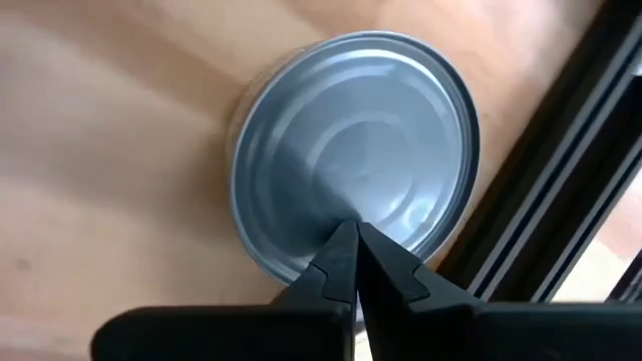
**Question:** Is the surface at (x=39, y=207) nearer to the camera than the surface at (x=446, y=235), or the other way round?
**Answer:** The nearer to the camera, of the surface at (x=446, y=235) and the surface at (x=39, y=207), is the surface at (x=39, y=207).

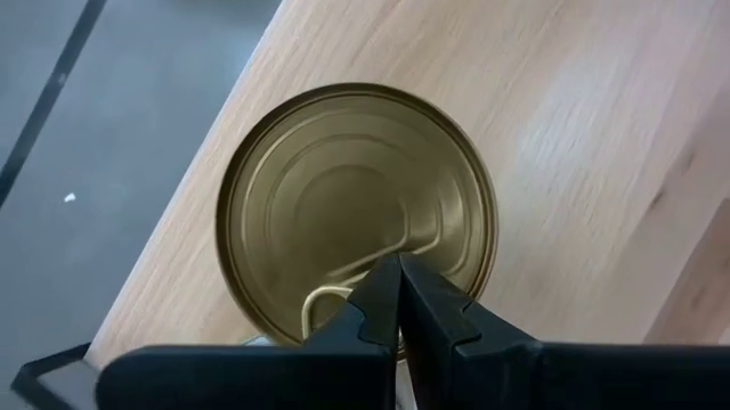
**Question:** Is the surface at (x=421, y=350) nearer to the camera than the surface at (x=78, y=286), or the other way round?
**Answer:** The nearer to the camera, of the surface at (x=78, y=286) and the surface at (x=421, y=350), is the surface at (x=421, y=350).

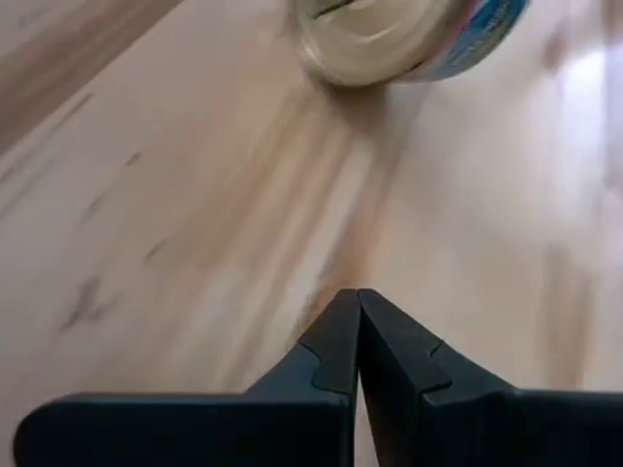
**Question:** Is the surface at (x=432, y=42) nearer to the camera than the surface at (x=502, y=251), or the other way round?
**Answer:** The nearer to the camera, of the surface at (x=502, y=251) and the surface at (x=432, y=42), is the surface at (x=432, y=42).

